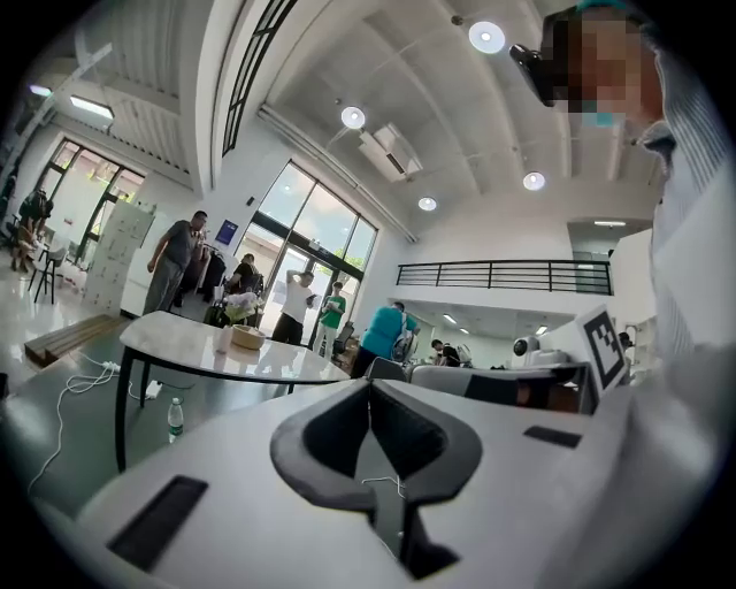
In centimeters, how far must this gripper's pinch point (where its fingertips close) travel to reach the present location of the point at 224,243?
405.1

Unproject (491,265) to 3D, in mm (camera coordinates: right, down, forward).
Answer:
(3440, -789, 4196)

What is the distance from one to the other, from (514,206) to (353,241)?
522.5 cm

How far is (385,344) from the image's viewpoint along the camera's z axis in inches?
88.51

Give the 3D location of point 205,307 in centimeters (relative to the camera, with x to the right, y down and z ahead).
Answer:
(-308.1, 27.0, 259.7)

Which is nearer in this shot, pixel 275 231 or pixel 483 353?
pixel 275 231

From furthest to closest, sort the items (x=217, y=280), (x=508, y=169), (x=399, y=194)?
(x=399, y=194) > (x=508, y=169) > (x=217, y=280)

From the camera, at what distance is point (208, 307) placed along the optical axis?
8.657 feet

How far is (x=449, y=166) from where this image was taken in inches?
166.85

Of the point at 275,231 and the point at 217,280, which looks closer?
the point at 217,280

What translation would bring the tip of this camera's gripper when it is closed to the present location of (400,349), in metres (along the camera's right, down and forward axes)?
(0.428, 0.674, 2.080)

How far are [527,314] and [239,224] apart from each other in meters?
7.068

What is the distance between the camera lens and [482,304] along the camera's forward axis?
4125mm

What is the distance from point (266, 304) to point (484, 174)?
7.191 metres

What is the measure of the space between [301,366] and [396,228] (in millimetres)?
6031

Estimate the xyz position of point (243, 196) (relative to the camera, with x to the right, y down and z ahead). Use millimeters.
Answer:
(-2632, -2072, 2945)

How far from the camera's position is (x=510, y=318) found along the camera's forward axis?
411.7 cm

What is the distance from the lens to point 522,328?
4.495 meters

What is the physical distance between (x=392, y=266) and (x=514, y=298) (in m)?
3.944

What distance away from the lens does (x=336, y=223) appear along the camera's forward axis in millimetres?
5001

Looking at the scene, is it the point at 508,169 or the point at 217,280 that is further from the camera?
the point at 508,169

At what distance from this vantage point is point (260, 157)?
9.945 ft

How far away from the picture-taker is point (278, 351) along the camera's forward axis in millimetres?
1110

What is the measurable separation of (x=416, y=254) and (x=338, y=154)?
161.18 inches

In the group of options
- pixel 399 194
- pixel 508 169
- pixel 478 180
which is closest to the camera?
pixel 508 169

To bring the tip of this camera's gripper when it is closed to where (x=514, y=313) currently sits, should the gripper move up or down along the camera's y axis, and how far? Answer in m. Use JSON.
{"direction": "down", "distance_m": 0.470}

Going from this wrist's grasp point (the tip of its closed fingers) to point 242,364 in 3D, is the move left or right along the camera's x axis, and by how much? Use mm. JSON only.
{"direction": "left", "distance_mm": 570}
